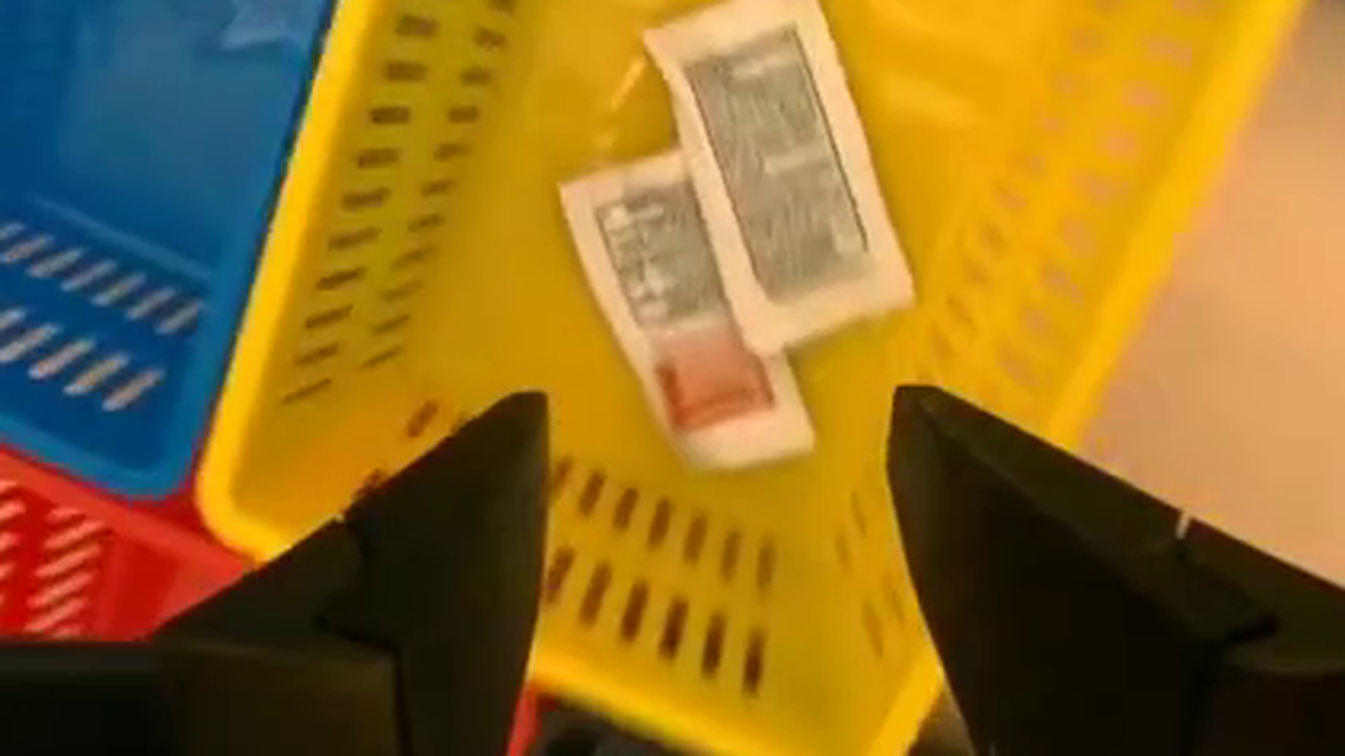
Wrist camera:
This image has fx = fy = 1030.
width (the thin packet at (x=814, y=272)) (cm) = 3.0
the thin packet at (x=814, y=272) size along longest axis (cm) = 6.1
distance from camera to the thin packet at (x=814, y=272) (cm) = 18.3
